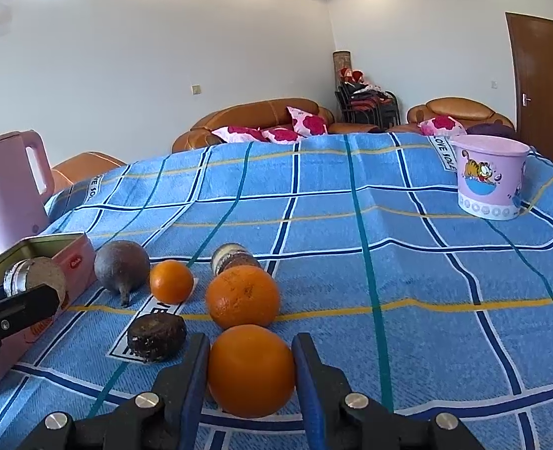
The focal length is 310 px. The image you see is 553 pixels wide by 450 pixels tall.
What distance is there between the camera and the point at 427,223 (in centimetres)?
29.6

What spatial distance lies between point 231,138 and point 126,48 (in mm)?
1254

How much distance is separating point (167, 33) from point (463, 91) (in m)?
3.438

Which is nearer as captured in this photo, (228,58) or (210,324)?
(210,324)

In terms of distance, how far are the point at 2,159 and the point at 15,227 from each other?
0.419 ft

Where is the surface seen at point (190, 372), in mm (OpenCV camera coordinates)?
(-26, 45, 83)

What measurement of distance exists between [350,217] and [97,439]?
29.6 cm

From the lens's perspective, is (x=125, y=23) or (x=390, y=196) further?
(x=125, y=23)

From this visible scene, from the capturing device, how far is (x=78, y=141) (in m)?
1.991

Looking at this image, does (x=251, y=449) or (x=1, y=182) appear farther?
(x=1, y=182)

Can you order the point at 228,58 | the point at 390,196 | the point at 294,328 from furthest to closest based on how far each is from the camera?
the point at 228,58
the point at 390,196
the point at 294,328

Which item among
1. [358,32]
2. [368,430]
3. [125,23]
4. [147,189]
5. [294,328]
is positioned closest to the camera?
[368,430]

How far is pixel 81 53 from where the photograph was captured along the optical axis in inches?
71.91

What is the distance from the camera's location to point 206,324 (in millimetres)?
196

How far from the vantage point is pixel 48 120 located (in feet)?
5.805

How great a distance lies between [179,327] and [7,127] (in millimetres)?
2447

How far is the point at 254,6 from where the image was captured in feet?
9.652

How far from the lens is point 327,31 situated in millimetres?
3901

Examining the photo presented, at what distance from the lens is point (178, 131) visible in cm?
264.0

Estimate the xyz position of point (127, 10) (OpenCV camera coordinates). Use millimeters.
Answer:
(-1227, -1949, 1990)

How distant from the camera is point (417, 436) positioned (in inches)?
2.33

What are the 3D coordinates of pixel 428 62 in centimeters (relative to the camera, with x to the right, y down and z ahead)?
(202.9, -218.4, 329.4)

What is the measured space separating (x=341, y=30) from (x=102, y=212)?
4.682 metres
